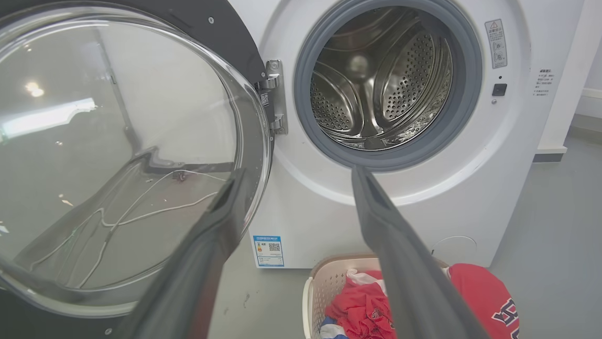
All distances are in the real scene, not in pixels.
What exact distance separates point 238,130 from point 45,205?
20.9 centimetres

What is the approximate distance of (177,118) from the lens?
0.300 meters

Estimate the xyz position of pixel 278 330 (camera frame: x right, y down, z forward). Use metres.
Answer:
(-0.049, 0.359, 0.586)

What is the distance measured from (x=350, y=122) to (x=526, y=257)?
65.5cm

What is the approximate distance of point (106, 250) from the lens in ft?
0.937

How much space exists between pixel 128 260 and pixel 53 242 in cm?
7.9

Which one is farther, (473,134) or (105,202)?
(473,134)

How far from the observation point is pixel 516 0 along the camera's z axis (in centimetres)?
35.7

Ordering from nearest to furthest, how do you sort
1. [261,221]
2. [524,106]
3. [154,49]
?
[154,49] → [524,106] → [261,221]

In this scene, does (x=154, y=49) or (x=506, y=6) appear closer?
(x=154, y=49)

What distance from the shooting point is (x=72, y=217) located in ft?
0.831

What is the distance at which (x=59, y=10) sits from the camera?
8.16 inches

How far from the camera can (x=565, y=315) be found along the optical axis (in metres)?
0.541

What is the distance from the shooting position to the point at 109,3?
233 millimetres

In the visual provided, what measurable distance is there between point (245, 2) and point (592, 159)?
1620 millimetres

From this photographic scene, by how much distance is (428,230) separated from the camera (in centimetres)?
59.0

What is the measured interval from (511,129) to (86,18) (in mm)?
629

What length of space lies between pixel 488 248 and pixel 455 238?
0.098 m

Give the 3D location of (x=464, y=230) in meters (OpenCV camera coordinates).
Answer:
(0.381, 0.142, 0.583)

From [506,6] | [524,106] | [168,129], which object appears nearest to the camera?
[168,129]

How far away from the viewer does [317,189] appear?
0.566 metres

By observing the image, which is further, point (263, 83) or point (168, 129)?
point (263, 83)

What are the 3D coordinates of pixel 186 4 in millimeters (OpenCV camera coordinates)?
(-132, -189, 285)
